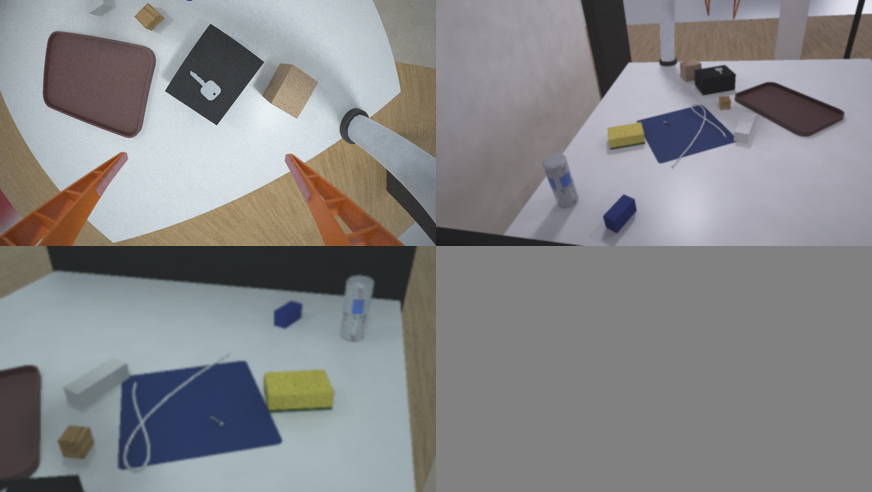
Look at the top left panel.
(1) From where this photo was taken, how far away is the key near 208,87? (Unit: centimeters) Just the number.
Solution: 29.5
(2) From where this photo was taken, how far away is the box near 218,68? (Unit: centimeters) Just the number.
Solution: 28.9
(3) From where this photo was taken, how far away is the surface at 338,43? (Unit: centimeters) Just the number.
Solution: 33.0
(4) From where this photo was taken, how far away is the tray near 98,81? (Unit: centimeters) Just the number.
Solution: 35.6
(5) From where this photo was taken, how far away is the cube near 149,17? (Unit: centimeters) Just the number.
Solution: 28.7
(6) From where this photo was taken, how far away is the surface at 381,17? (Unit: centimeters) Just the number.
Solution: 43.8
